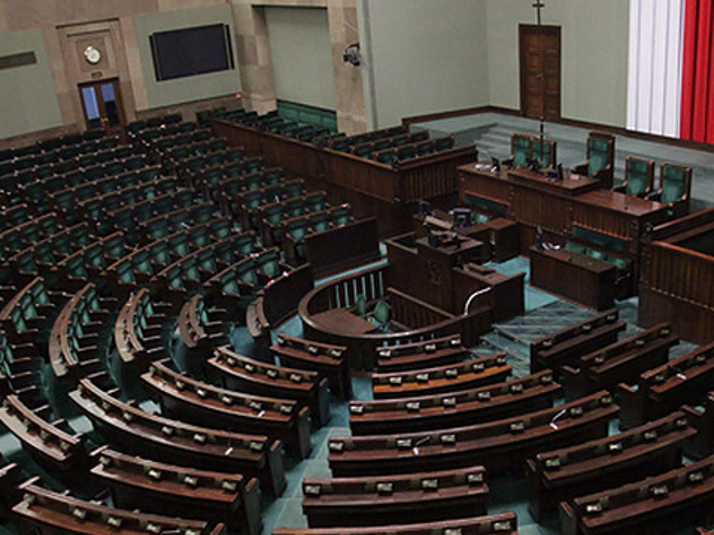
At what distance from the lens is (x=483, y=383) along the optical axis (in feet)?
22.2

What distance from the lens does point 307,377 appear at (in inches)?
275

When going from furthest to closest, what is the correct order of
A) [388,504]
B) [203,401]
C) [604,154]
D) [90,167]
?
[90,167], [604,154], [203,401], [388,504]

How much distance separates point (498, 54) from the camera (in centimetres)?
1676

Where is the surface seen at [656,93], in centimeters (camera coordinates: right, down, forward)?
(518, -299, 1365)

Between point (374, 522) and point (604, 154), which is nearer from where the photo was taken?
point (374, 522)

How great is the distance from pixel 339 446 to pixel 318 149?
878cm

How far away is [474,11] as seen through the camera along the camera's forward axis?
54.6 feet

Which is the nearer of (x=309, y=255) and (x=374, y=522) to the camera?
(x=374, y=522)

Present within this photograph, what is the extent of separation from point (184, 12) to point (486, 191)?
989 cm

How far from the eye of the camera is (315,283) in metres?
10.9

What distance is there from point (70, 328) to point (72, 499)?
334cm

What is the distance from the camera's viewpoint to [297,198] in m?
12.3

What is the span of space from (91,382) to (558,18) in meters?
11.6

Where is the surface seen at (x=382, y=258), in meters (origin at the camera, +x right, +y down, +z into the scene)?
(0.40, -0.13, 11.92)

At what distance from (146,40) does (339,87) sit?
4.63 m

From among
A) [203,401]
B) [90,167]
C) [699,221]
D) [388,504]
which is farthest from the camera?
[90,167]

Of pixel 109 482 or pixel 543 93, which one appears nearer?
pixel 109 482

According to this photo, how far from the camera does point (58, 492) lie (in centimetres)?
602

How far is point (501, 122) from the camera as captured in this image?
54.3 feet

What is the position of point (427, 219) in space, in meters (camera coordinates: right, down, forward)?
(0.94, -0.62, 10.48)

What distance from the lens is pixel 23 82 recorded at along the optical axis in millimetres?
16459

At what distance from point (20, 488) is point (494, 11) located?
1392 centimetres
